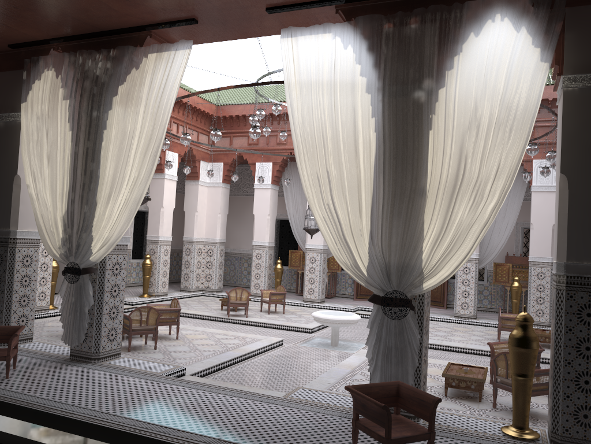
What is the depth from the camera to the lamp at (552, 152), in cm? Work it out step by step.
Edges: (557, 121), (555, 169)
Real span across the line of sight: about 35.5 cm
Span in the image = sqrt((557 - 555)^2 + (169 - 121)^2) = 48 px
Focal length: about 510 px
Distance from the camera = focal length * real span / span in the image = 510 * 35.5 / 48 = 377.2 cm
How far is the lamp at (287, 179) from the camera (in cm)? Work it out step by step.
Edges: (287, 159), (287, 186)
Real span across the line of sight: about 31.5 cm
Span in the image = 186 - 159 = 27 px
Distance from the camera = focal length * real span / span in the image = 510 * 31.5 / 27 = 595.0 cm
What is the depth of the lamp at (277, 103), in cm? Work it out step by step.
Edges: (278, 69), (276, 115)
Real span across the line of sight: about 36.6 cm
Span in the image = sqrt((278 - 276)^2 + (115 - 69)^2) = 46 px
Distance from the camera = focal length * real span / span in the image = 510 * 36.6 / 46 = 405.8 cm
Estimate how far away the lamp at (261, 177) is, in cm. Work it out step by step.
Edges: (261, 152), (261, 183)
Real span across the line of sight: about 35.2 cm
Span in the image = 183 - 152 = 31 px
Distance from the camera = focal length * real span / span in the image = 510 * 35.2 / 31 = 579.1 cm
